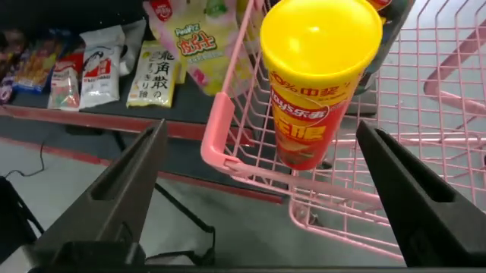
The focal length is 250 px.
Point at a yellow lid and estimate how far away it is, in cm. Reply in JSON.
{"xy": [321, 33], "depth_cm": 13.7}
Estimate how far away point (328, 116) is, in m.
0.179
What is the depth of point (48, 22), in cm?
81.9
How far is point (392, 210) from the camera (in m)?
0.091
